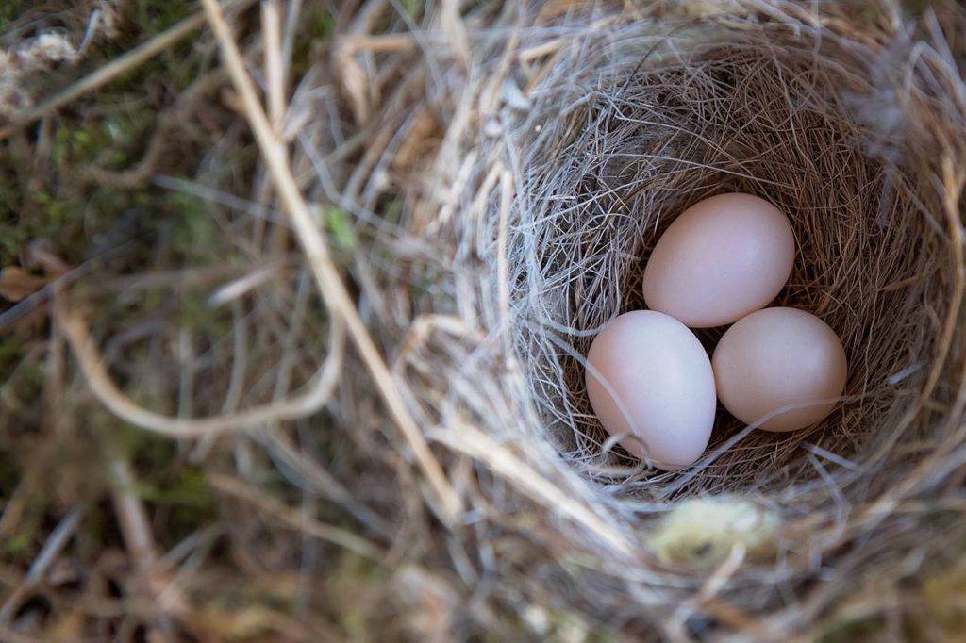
Q: Planning a pinch grasp on the egg located at (652, 388): how wide is it in centimetres? Number only.
A: 1.4
